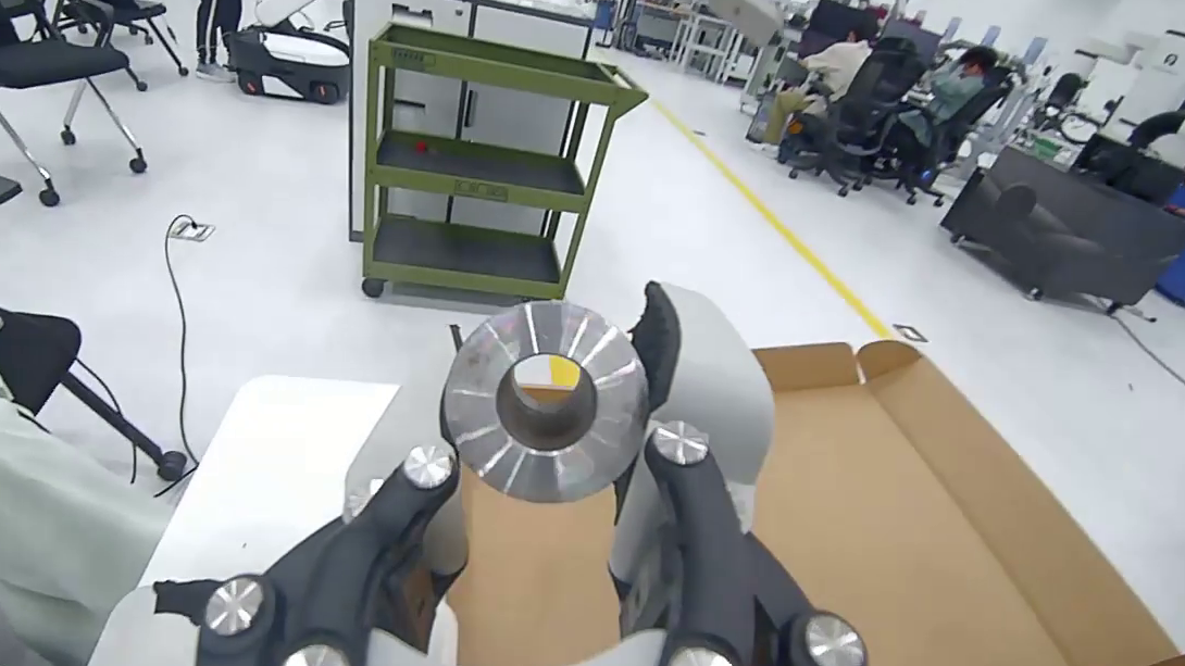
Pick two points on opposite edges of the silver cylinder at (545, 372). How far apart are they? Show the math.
Real size ≈ 3.9 cm
Opposite edges: (545, 301), (545, 502)
Apparent size = 502 − 301 = 201 px
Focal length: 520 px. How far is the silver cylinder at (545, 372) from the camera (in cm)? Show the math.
Depth = focal length × real size ÷ apparent size = 520 × 3.9 ÷ 201 = 10.1 cm
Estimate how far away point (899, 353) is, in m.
0.51
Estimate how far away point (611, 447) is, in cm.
10.1
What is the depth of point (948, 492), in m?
0.42
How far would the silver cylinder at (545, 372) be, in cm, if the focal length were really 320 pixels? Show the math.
Depth = focal length × real size ÷ apparent size = 320 × 3.9 ÷ 201 = 6.2 cm
